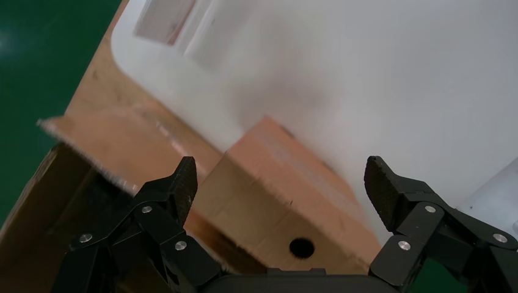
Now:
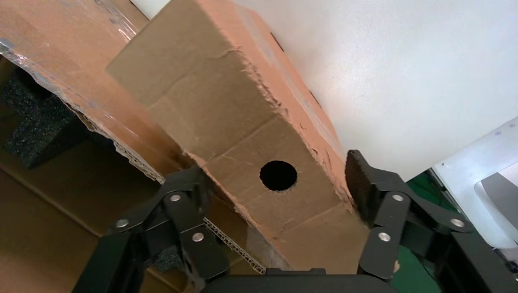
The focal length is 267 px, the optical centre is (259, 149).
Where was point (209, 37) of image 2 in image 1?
[248, 172]
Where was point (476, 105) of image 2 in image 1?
[466, 158]
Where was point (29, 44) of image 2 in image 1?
[128, 171]
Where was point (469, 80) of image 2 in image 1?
[453, 140]
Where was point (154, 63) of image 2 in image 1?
[218, 188]
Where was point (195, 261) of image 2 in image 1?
on the gripper
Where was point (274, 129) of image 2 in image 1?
[291, 218]
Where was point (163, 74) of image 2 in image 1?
[223, 193]
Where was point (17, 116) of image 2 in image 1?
[93, 212]
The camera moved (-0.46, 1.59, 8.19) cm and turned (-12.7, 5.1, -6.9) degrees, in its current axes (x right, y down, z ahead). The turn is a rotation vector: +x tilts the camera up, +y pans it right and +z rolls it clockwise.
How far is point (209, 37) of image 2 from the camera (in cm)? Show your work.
In image 1: (248, 172)
Lens distortion: small
Without the rotation = (248, 172) rotated by (12.7, -5.1, 6.9) degrees = (225, 110)
Parallax in y = 110 − 37 = 73 px
Pixels from centre = 110 − 149 = -39 px
Depth = (focal length × move down − pixels from centre × move ahead) ÷ parallax = (267 × 1.59 − (-39) × 8.19) ÷ 73 = (424.53 − (-319.41)) ÷ 73 = 743.94 ÷ 73 = 10.2 cm
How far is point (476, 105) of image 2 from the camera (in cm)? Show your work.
In image 1: (466, 158)
Lens distortion: small
Without the rotation = (466, 158) rotated by (12.7, -5.1, 6.9) degrees = (433, 122)
Parallax in x = 433 − 476 = -43 px
Pixels from centre = 433 − 259 = 174 px
Depth = (focal length × move right − pixels from centre × move ahead) ÷ parallax = (267 × (-0.46) − 174 × 8.19) ÷ (-43) = (-122.82 − 1425.06) ÷ (-43) = -1547.88 ÷ (-43) = 36.0 cm
